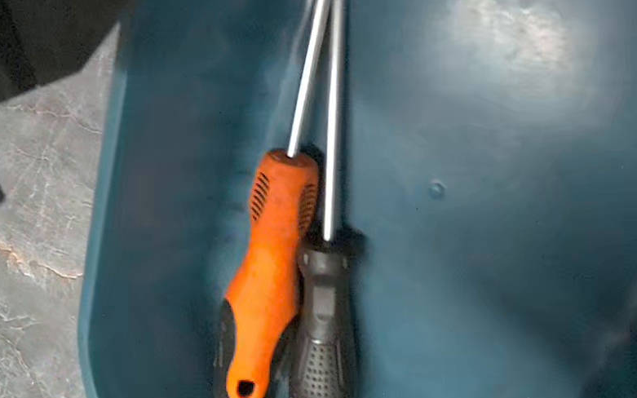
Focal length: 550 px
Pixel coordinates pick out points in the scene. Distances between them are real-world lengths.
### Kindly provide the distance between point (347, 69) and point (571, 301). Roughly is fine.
10 cm

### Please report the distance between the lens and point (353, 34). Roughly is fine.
18 cm

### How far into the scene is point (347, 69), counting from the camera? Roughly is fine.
18 cm

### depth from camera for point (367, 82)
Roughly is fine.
18 cm

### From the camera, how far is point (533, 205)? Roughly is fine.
17 cm

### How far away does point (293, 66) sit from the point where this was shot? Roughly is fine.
18 cm

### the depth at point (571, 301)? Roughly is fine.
17 cm

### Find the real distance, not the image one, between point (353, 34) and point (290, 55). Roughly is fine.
2 cm

